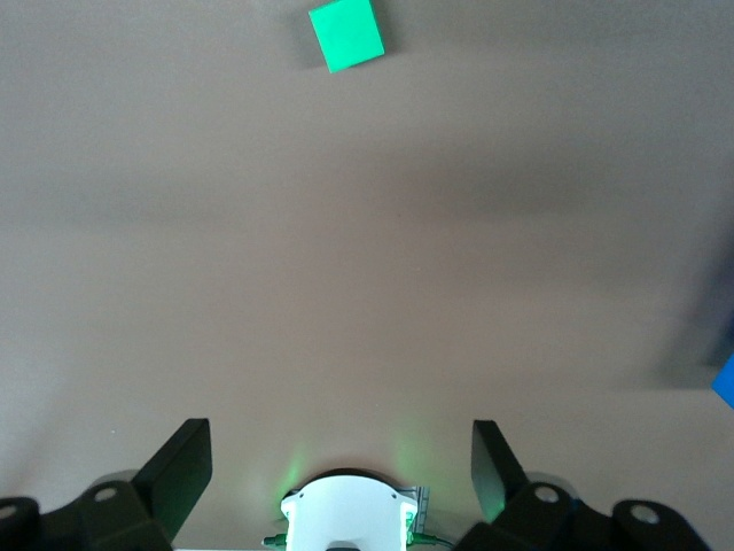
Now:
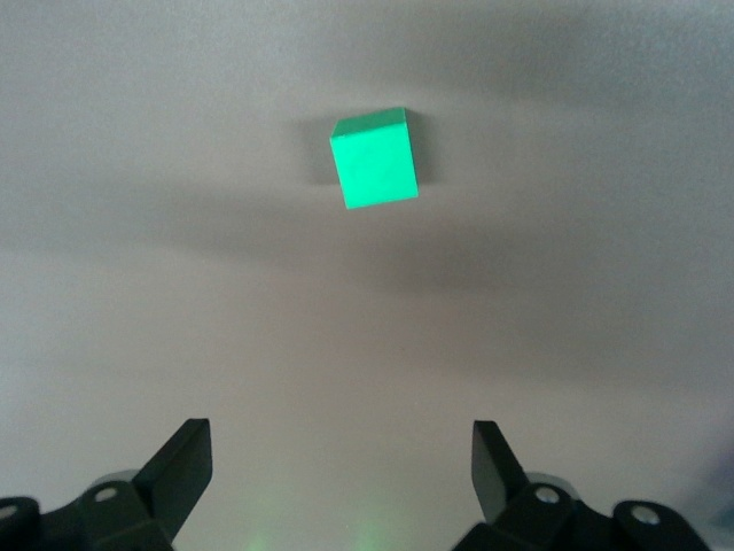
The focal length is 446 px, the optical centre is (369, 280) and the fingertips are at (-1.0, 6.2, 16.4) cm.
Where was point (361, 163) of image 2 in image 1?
[336, 30]
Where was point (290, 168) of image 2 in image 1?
[284, 55]
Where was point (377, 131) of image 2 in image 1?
[345, 2]
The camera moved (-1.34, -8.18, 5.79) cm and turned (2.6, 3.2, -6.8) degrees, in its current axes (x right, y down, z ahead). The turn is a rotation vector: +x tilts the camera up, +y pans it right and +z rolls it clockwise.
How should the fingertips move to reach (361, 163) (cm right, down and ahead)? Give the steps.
Same point in image 1: (336, 30)
Lens distortion: small
With the camera's turn undone = (336, 30) rotated by (-2.6, -3.2, 6.8) degrees = (340, 51)
Disparity in y = 51 - 163 = -112 px
Pixels from centre = 51 - 280 = -229 px
Depth = (focal length * move down - pixels from centre * move ahead) / disparity = (446 * (-8.18) - (-229) * 5.79) / (-112) = (-3648.28 - (-1325.91)) / (-112) = -2322.37 / (-112) = 20.7 cm
Right of the camera = (x - centre x) * depth / focal length = (361 - 369) * 20.7 / 446 = -0.4 cm
Down from the camera = (y - centre y) * depth / focal length = (163 - 280) * 20.7 / 446 = -5.4 cm
From the fingertips = (right, down, depth) - fingertips = (-0.4, -5.4, 20.7) - (-1.0, 6.2, 16.4) = (0.6, -11.6, 4.3) cm
If I closed now, would that point be between the fingertips? no
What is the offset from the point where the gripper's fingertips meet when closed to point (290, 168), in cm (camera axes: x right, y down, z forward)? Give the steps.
Same point in image 1: (284, 55)
Lens distortion: small
With the camera's turn undone = (284, 55) rotated by (-2.6, -3.2, 6.8) degrees = (286, 68)
Disparity in y = 68 - 168 = -100 px
Pixels from centre = 68 - 280 = -212 px
Depth = (focal length * move down - pixels from centre * move ahead) / disparity = (446 * (-8.18) - (-212) * 5.79) / (-100) = (-3648.28 - (-1227.48)) / (-100) = -2420.8 / (-100) = 24.2 cm
Right of the camera = (x - centre x) * depth / focal length = (290 - 369) * 24.2 / 446 = -4.3 cm
Down from the camera = (y - centre y) * depth / focal length = (168 - 280) * 24.2 / 446 = -6.1 cm
From the fingertips = (right, down, depth) - fingertips = (-4.3, -6.1, 24.2) - (-1.0, 6.2, 16.4) = (-3.3, -12.3, 7.8) cm
If I closed now, would that point be between the fingertips? no
